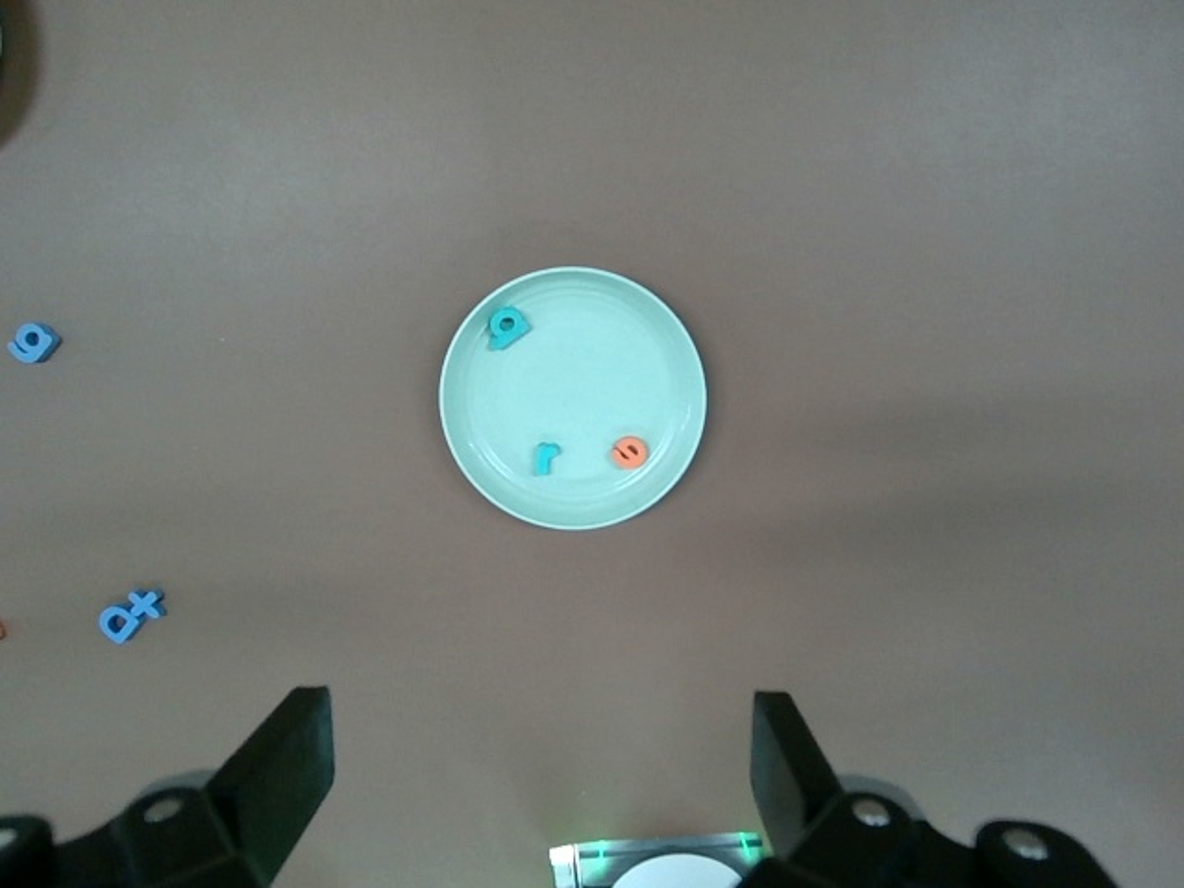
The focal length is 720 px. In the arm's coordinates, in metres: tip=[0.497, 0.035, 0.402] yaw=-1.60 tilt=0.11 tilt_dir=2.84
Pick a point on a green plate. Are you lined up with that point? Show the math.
Green plate: at (572, 398)
Going straight down, the gripper lands at: (591, 411)
Offset right in the picture ≈ -0.014 m
Offset up in the picture ≈ 0.011 m
Picture right, in the arm's axes = (cos(yaw), sin(yaw)) = (cos(-1.60), sin(-1.60)) = (-0.029, -1.000)
Picture up, in the arm's axes = (-sin(yaw), cos(yaw)) = (1.000, -0.029)
Move = offset right * picture right + offset up * picture up = -0.014 * (-0.029, -1.000) + 0.011 * (1.000, -0.029) = (0.011, 0.014) m
Target = tip + move = (0.497, 0.035) + (0.011, 0.014) = (0.508, 0.049) m
Distance to move = sqrt(0.011^2 + 0.014^2) = 0.018 m
Lined up (within 0.02 m)? 0.018 < 0.02, so yes
